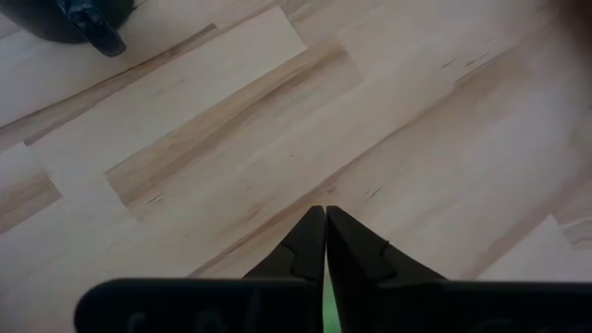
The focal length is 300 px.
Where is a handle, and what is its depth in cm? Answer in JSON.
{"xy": [85, 19], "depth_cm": 15.6}
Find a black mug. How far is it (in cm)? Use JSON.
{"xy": [54, 27], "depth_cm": 18.7}
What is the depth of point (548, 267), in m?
0.261
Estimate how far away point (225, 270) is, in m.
0.216
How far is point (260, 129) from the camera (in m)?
0.228
